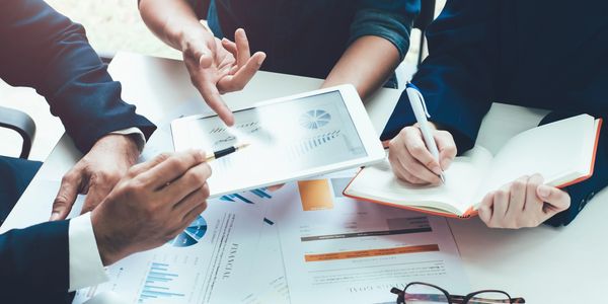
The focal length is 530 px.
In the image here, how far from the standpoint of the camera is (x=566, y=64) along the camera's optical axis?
1.04 m

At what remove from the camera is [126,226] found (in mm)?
730

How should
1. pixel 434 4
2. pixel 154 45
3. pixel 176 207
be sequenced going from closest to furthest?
pixel 176 207 < pixel 434 4 < pixel 154 45

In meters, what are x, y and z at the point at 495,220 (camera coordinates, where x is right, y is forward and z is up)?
(0.29, 0.81, -0.10)

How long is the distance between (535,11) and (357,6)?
1.36 ft

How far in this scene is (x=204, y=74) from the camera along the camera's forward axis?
3.44 ft

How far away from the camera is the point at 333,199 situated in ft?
3.02

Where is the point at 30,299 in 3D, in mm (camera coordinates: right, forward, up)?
(-376, 734, -203)

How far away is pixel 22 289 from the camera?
28.7 inches

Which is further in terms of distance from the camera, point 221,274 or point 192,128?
point 192,128

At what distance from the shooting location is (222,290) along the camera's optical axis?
0.76m

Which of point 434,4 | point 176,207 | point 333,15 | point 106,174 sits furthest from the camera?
point 434,4

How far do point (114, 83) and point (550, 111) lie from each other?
88cm

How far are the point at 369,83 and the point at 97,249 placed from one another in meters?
0.64

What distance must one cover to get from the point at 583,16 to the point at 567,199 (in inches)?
16.2

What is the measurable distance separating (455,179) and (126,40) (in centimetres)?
224

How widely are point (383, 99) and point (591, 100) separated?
1.29 ft

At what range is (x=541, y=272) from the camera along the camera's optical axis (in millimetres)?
795

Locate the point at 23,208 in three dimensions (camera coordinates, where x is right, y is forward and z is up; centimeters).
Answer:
(-46, 87, -9)

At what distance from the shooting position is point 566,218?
840 millimetres

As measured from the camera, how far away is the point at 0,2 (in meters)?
1.08

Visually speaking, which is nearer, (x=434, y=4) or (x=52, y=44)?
(x=52, y=44)

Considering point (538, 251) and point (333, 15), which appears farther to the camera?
point (333, 15)
